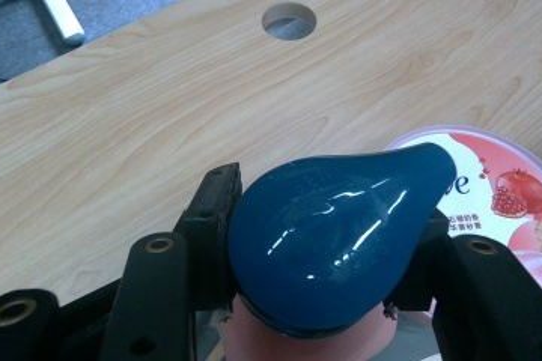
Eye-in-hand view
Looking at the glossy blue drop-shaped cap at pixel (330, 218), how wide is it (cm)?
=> It's about 4.6 cm across.
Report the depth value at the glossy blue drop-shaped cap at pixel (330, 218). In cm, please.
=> Approximately 7.4 cm.
